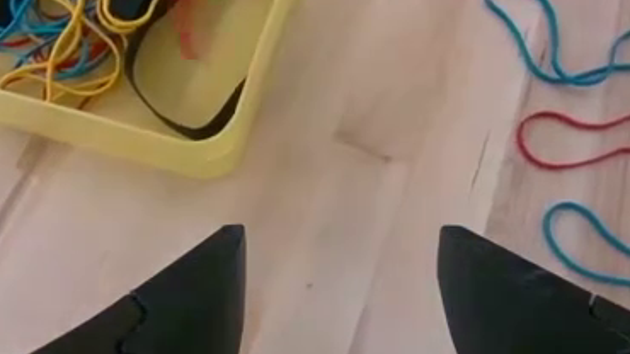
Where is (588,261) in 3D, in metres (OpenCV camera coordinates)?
(0.137, 0.042, 0.284)

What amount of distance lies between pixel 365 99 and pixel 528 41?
10.7cm

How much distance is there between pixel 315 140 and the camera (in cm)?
30.0

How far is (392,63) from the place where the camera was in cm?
32.0

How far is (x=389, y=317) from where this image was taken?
27.0 cm

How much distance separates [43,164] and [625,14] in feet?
1.151

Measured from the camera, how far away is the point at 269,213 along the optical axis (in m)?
0.285

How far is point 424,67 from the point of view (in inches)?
12.58

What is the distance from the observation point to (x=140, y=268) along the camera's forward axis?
27.2 cm

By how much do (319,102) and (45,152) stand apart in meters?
0.152

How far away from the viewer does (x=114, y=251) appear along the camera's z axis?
0.900ft

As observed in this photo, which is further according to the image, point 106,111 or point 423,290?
point 106,111

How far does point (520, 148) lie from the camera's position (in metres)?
0.304

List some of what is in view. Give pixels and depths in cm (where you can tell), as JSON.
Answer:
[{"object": "black band", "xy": [198, 97]}, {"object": "yellow bin", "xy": [254, 63], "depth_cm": 27.0}]

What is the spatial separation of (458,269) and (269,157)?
0.682ft

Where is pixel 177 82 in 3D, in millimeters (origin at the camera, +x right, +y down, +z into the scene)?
(-78, -54, 308)

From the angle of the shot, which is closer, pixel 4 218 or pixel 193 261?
pixel 193 261
